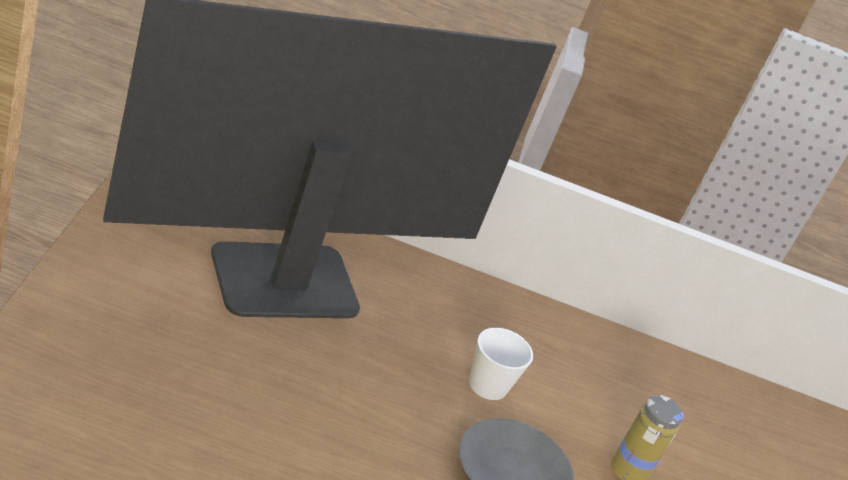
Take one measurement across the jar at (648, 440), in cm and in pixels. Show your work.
True size ~ 5.8 cm
Edges: (629, 429), (665, 450)
Size in the image = sqrt((665 - 629)**2 + (450 - 429)**2) = 42 px
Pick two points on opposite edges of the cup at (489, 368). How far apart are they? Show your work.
True size ~ 10.9 cm
Edges: (473, 389), (516, 334)
Size in the image = sqrt((516 - 473)**2 + (389 - 334)**2) = 70 px
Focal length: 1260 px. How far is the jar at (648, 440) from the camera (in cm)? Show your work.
Depth = focal length * true size / size in the image = 1260 * 5.8 / 42 = 174.0 cm
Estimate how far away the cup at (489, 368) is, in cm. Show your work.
Depth = focal length * true size / size in the image = 1260 * 10.9 / 70 = 196.2 cm
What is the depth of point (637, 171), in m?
3.73
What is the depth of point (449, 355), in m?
1.99
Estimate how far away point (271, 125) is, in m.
1.79
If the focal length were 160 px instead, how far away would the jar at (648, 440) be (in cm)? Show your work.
Depth = focal length * true size / size in the image = 160 * 5.8 / 42 = 22.1 cm
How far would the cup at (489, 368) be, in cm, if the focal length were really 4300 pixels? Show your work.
Depth = focal length * true size / size in the image = 4300 * 10.9 / 70 = 669.6 cm
